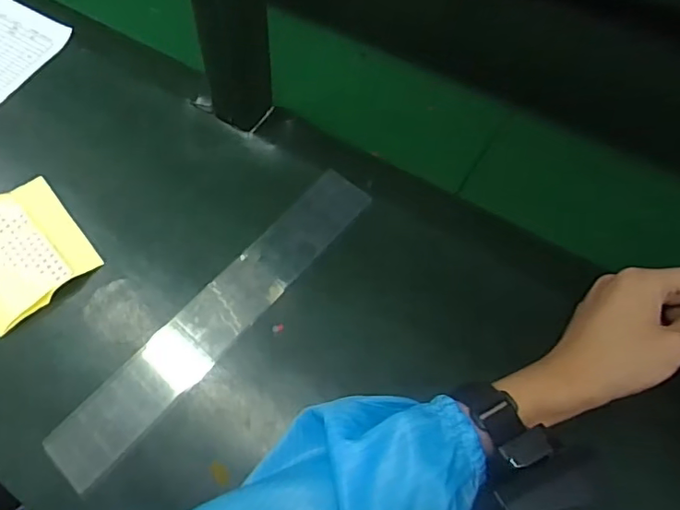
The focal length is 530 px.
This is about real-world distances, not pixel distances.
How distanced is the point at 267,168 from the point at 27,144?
24.0 cm

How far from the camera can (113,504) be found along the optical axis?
35.5 centimetres

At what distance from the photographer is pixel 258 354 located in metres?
0.405

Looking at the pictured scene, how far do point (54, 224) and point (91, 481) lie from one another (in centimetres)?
21.8

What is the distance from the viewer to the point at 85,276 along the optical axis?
43.0cm

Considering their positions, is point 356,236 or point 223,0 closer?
point 223,0

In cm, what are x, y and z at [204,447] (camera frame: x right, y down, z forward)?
(-9.9, 13.9, 37.6)

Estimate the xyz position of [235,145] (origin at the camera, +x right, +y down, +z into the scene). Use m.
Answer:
(-0.100, -0.104, 0.496)

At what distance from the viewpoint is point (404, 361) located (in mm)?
421

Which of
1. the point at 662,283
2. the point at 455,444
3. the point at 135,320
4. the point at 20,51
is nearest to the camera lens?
the point at 455,444

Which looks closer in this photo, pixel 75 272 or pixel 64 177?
pixel 75 272

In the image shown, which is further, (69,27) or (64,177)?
(69,27)

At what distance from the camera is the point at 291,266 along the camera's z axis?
1.459 feet

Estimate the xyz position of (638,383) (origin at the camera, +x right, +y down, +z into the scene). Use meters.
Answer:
(0.182, 0.079, 0.354)

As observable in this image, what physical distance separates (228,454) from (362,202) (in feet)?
0.774

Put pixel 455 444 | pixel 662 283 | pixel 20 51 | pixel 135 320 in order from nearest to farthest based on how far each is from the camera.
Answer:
pixel 455 444 → pixel 662 283 → pixel 135 320 → pixel 20 51

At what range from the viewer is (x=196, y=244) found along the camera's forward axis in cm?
44.6

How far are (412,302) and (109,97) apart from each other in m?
0.361

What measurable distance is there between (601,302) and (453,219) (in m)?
0.137

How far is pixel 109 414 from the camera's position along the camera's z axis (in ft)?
1.251

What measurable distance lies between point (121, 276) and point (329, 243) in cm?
17.9

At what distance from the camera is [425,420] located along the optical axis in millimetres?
334

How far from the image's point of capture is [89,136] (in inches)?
19.50
